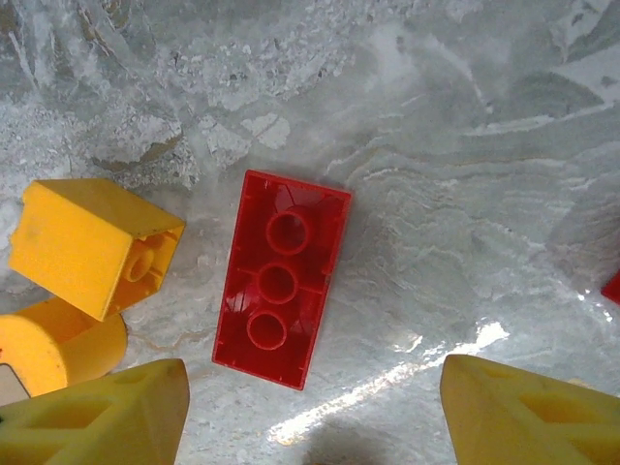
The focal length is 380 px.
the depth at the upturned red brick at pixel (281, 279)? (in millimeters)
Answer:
123
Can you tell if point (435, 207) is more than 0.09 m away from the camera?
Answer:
yes
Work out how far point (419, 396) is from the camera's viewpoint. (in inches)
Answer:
5.4
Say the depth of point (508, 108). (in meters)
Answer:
0.115
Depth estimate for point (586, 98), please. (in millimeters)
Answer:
111
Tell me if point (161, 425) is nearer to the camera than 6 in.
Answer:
yes
